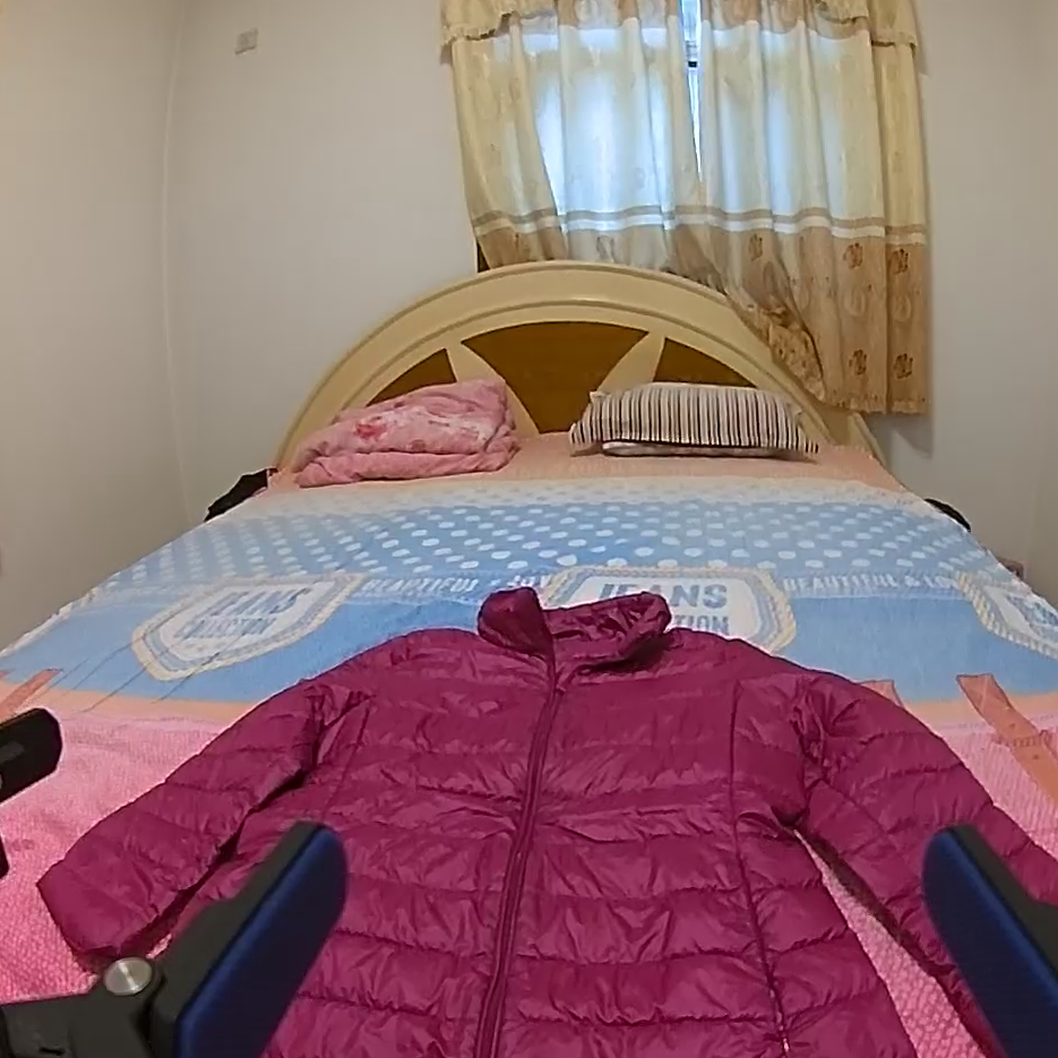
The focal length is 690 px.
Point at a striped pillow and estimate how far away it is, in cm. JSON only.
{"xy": [652, 418], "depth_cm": 170.5}
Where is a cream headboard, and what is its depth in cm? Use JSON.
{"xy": [565, 330], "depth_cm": 189.3}
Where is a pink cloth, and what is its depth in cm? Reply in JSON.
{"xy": [438, 428], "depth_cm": 162.9}
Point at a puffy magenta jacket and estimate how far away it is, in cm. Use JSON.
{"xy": [590, 985], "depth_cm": 31.6}
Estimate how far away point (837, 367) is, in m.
1.870
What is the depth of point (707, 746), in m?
0.529
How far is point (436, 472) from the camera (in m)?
1.622
